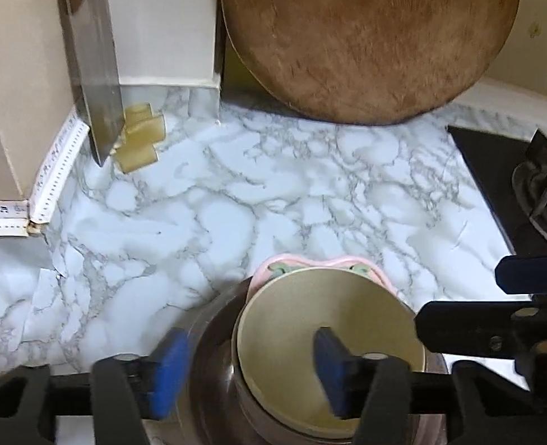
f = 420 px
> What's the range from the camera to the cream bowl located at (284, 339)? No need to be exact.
Depth: 10 inches.
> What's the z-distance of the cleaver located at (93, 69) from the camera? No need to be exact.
Its depth is about 15 inches.
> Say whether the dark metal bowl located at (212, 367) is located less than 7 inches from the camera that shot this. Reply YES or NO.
NO
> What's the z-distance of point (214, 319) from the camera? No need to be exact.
It's roughly 11 inches from the lens.
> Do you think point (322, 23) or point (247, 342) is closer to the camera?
Point (247, 342) is in front.
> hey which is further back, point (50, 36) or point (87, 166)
Point (87, 166) is more distant.
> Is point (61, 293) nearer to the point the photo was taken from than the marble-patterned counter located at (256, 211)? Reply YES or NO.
YES
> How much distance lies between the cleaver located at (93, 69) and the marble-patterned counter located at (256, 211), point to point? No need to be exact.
approx 9 inches
